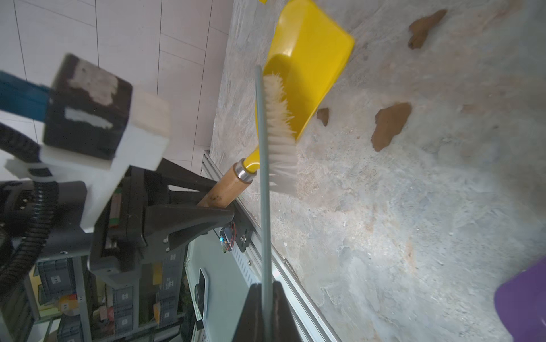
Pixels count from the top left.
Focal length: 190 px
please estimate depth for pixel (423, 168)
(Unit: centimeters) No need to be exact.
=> 17 cm.
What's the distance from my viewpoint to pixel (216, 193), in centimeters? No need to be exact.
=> 19 cm.
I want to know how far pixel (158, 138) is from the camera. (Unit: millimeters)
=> 103 mm.
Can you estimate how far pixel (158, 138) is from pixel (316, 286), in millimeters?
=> 269 mm.
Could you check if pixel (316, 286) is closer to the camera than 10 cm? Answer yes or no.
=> No.
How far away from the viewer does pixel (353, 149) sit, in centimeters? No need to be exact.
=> 23 cm.
